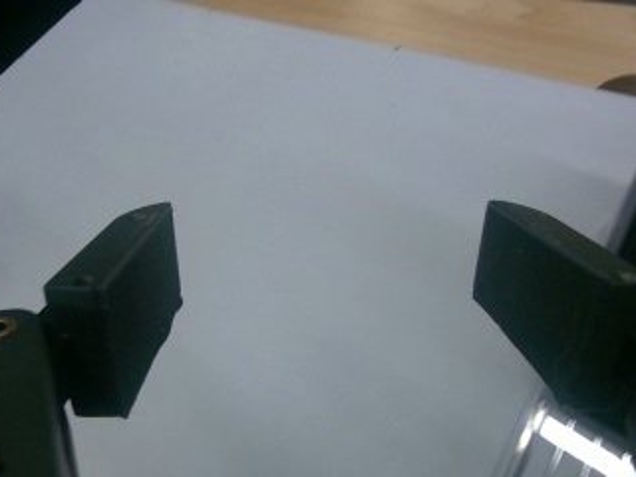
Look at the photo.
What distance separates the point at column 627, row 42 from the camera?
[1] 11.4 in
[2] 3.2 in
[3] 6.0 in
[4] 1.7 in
[1]
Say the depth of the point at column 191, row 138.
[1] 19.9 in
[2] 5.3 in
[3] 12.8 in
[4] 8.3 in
[3]
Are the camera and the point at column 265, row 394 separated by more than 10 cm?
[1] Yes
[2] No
[1]
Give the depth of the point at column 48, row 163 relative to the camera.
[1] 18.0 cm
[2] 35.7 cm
[2]
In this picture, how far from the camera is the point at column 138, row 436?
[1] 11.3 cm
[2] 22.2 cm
[2]
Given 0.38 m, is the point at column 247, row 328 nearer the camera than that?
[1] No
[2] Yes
[2]
